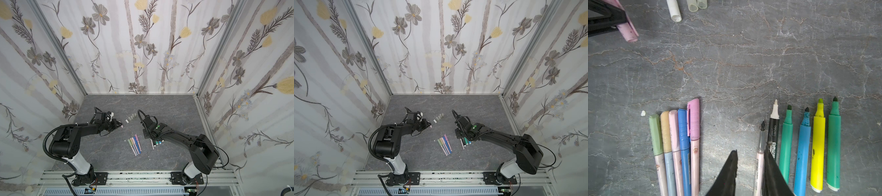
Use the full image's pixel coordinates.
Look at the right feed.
**Question:** Give the end-effector-frame move to the slim uncapped pen near 759,162, all three parts. A rough figure will do.
**Answer:** 2 cm to the right / 7 cm down / 4 cm forward

